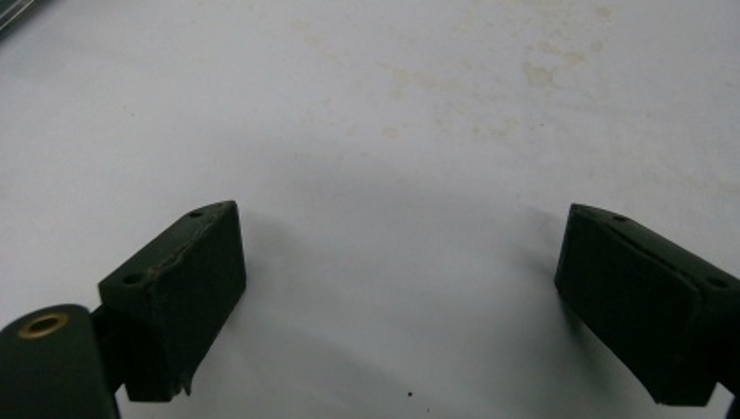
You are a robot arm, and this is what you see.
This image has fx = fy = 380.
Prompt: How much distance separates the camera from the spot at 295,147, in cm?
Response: 11.8cm

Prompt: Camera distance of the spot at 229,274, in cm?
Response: 8.1cm

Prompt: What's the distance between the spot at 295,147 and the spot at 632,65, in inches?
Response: 4.9in

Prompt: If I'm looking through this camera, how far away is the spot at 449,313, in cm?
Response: 9.7cm

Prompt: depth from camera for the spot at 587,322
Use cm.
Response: 8.1cm

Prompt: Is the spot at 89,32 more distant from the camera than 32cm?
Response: No

